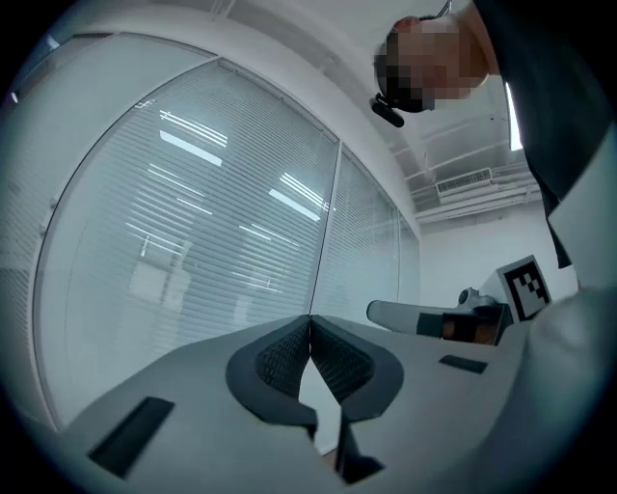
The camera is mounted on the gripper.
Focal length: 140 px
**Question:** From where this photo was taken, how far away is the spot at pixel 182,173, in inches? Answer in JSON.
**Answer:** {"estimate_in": 14}

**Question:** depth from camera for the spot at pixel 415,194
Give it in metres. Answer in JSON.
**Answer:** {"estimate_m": 2.21}

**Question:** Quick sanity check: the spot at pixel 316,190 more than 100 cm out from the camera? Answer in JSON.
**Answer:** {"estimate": false}

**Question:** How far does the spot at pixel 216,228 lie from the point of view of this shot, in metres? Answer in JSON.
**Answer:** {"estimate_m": 0.43}

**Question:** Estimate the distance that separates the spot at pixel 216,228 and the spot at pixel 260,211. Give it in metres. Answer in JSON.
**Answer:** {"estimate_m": 0.18}

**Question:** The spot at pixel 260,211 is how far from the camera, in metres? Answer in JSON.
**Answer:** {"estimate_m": 0.54}

